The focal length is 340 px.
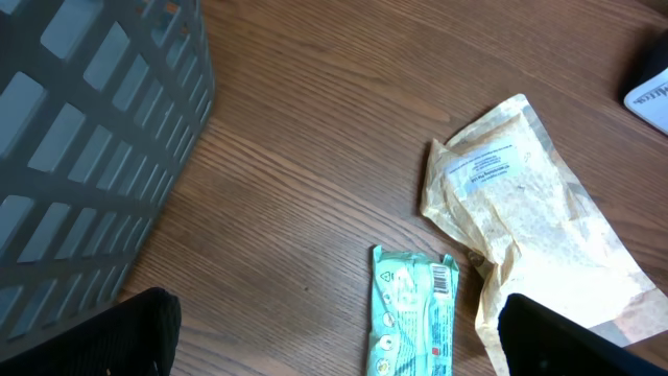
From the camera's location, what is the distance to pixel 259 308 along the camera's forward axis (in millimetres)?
299

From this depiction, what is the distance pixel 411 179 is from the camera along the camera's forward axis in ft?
1.104

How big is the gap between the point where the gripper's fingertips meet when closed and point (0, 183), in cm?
11.5

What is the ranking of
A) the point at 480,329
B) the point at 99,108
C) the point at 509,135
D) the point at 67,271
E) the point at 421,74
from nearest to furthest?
the point at 99,108 → the point at 67,271 → the point at 480,329 → the point at 509,135 → the point at 421,74

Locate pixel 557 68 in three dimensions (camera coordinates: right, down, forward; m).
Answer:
(0.252, -0.137, 0.380)

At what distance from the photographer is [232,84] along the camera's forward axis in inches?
13.15

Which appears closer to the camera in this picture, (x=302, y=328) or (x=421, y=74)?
(x=302, y=328)

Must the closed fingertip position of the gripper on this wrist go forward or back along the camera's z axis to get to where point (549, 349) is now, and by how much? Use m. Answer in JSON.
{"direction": "back", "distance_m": 0.020}

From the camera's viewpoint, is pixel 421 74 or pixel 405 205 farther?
pixel 421 74

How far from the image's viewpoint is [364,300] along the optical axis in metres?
0.310

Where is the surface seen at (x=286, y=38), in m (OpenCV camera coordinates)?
(-0.051, -0.156, 0.350)

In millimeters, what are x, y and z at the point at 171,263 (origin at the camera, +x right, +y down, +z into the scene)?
(-145, 66, 298)

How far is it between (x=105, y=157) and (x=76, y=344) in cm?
12.6

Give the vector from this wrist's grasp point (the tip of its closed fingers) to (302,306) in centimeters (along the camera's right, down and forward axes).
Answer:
(-2.9, 7.1, 20.8)

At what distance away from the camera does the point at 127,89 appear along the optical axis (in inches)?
6.15

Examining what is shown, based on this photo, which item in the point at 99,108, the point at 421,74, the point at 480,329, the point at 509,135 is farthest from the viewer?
the point at 421,74

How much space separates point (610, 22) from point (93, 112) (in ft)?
1.732

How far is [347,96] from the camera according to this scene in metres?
0.345

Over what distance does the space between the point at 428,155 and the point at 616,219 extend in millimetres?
213

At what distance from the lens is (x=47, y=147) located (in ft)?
0.404

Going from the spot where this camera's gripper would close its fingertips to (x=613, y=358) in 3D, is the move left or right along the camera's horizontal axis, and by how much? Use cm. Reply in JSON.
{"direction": "right", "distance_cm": 5.1}

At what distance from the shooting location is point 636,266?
0.289 metres

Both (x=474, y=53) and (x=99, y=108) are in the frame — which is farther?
(x=474, y=53)

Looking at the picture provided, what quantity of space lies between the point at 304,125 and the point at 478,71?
20.1 centimetres

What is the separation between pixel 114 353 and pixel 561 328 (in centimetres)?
9.7

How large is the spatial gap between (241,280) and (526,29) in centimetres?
41.0

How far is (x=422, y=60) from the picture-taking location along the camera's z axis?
14.27 inches
